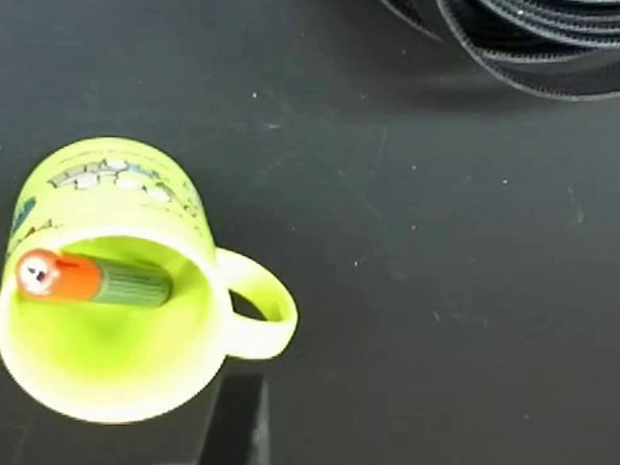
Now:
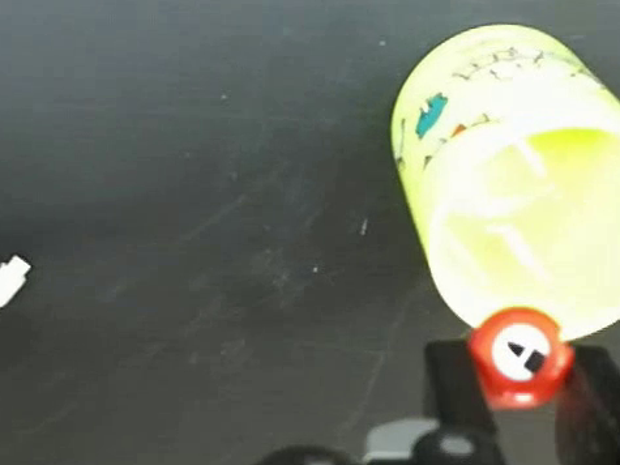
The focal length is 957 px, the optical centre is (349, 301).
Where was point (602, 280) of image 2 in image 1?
[179, 366]
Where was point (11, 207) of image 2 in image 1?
out of view
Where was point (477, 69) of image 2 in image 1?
[65, 178]
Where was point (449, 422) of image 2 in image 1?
on the gripper
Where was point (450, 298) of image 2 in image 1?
[28, 383]
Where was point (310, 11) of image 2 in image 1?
out of view
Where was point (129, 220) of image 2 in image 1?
out of view
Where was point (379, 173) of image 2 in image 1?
hidden
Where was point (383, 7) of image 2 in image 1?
out of view
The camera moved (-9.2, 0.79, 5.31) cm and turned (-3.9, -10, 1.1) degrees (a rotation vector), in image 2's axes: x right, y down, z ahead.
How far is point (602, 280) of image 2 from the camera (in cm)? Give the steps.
Same point in image 1: (179, 366)
Lens distortion: small
Corrected for the turn = (179, 366) rotated by (3.9, 10, -1.1) degrees = (349, 302)
Parallax in x = 349 - 602 = -253 px
Pixels from centre = 349 - 349 = 0 px
Depth = (focal length · move right - pixels from centre · move ahead) / parallax = (957 · (-9.2) - 0 · 5.31) / (-253) = (-8804.4 - 0) / (-253) = -8804.4 / (-253) = 34.8 cm
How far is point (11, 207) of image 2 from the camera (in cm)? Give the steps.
Same point in image 1: out of view, so can't triangulate
Estimated depth ≈ 39.5 cm
